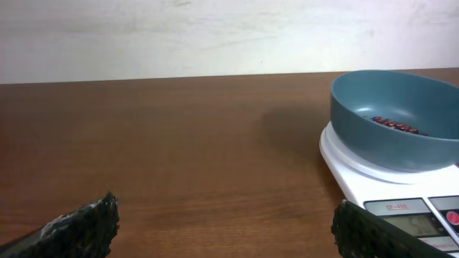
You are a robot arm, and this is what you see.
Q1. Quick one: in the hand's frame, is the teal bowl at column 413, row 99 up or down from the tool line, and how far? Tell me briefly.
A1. It's 1.4 in down.

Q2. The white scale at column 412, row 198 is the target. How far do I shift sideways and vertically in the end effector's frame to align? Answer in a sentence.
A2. The gripper should go 7.9 in to the right and 4.2 in down.

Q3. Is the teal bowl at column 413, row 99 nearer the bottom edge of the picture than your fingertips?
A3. No.

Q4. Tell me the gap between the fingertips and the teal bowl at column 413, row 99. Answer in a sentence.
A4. The distance from the fingertips to the teal bowl is 14.1 in.

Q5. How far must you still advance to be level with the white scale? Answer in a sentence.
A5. The forward offset of the white scale from the gripper's fingertips along the tool axis is 4.9 in.

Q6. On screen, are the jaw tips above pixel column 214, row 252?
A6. Yes.

